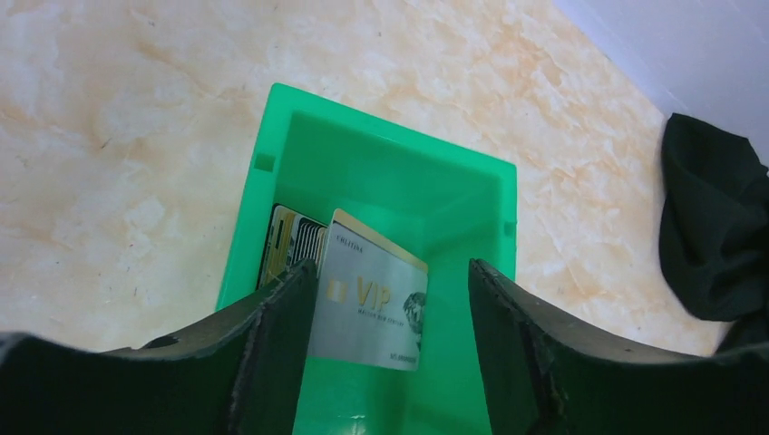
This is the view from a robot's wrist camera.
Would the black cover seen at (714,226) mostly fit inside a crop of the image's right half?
Yes
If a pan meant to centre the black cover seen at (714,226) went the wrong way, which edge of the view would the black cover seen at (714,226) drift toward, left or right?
Right
